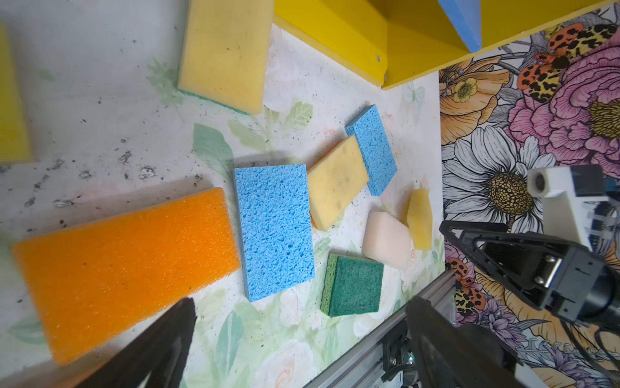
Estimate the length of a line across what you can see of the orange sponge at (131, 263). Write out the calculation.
Actual size ≈ 6.7 cm
Opposite edges: (116, 216), (148, 316)
Size in the image = √((148 − 116)² + (316 − 216)²) = 105 px
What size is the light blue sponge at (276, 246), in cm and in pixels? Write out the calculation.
Actual size ≈ 12.0 cm
Opposite edges: (269, 166), (280, 291)
Size in the image = √((280 − 269)² + (291 − 166)²) = 125 px
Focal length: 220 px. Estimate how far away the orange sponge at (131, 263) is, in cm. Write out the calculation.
Depth = focal length × actual size / size in the image = 220 × 6.7 / 105 = 14.0 cm
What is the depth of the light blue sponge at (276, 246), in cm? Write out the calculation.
Depth = focal length × actual size / size in the image = 220 × 12.0 / 125 = 21.1 cm
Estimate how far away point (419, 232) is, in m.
0.404
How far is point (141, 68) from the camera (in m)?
0.167
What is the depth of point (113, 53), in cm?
15.6
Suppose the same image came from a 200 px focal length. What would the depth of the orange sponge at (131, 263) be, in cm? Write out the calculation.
Depth = focal length × actual size / size in the image = 200 × 6.7 / 105 = 12.8 cm
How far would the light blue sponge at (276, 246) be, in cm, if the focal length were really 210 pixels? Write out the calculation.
Depth = focal length × actual size / size in the image = 210 × 12.0 / 125 = 20.2 cm
